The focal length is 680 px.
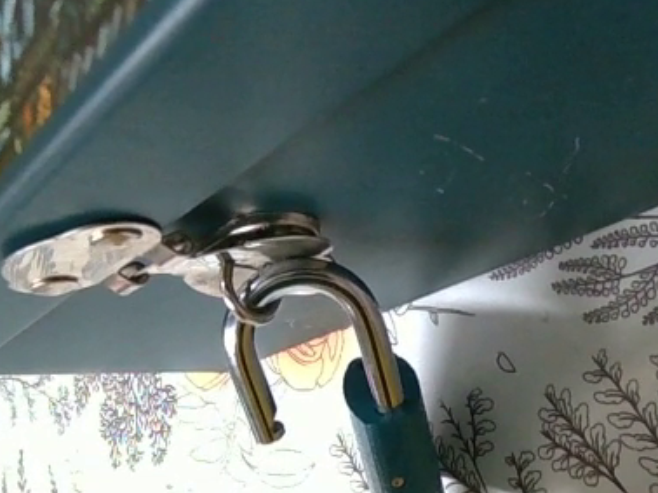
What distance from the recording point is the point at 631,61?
59 mm

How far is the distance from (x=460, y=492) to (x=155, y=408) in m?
0.109

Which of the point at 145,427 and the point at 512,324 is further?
the point at 145,427

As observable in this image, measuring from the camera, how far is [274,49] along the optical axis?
1.97 inches

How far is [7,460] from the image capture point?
0.283 meters

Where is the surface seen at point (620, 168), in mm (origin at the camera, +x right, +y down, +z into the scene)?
(35, -10, 78)

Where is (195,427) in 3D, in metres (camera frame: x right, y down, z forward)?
(-0.034, 0.046, 0.178)

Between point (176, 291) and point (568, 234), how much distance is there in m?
0.057

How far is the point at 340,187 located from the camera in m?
0.074

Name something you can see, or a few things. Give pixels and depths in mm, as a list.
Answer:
- box [559,84]: 61 mm
- silver shackle [319,279]: 83 mm

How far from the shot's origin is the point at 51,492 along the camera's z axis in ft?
0.807

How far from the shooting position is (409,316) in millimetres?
125

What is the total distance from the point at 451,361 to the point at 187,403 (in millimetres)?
91

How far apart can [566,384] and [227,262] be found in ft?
0.176

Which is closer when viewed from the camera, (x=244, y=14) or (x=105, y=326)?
(x=244, y=14)

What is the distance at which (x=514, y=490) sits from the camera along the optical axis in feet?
0.337

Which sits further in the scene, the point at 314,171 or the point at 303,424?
the point at 303,424

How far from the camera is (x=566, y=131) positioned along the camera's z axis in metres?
0.069
